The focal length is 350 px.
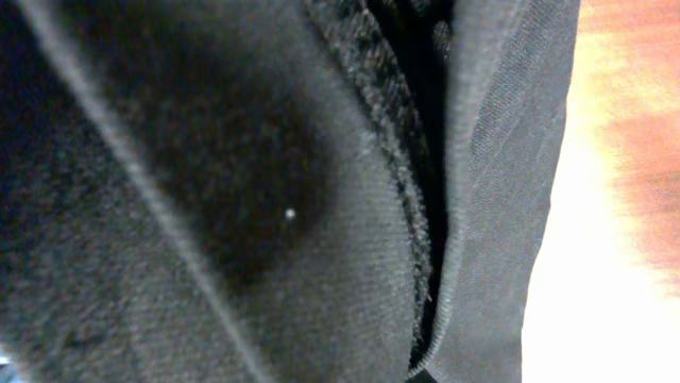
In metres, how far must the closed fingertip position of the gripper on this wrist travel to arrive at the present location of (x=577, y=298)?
0.319

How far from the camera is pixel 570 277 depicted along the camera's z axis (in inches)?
12.43

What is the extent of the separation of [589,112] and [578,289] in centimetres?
16.6

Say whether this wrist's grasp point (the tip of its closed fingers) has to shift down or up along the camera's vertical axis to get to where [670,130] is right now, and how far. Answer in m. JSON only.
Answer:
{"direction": "up", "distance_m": 0.091}

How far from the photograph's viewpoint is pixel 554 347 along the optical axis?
31.2 centimetres

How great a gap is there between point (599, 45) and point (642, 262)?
20.7 centimetres

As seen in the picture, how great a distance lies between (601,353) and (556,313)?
0.174 ft

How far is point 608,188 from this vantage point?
1.045 ft

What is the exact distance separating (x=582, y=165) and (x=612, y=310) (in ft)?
0.443

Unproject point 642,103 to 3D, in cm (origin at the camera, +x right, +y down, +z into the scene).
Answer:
(28.7, -8.2, 32.1)

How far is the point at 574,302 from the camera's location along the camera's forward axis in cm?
31.4

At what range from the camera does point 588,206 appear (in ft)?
1.044

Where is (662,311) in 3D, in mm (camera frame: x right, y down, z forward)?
(296, 110, 311)

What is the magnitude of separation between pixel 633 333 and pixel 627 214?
10.8 centimetres

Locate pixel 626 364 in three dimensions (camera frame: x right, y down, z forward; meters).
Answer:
(0.262, 0.157, 0.309)

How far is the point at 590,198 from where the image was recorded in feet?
1.045

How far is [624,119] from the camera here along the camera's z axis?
0.321m

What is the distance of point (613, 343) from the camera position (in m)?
0.311

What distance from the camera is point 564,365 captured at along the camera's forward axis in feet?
1.022

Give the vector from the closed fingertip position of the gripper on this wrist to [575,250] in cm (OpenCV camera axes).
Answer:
(22.1, 2.1, 22.2)

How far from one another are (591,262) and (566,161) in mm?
96
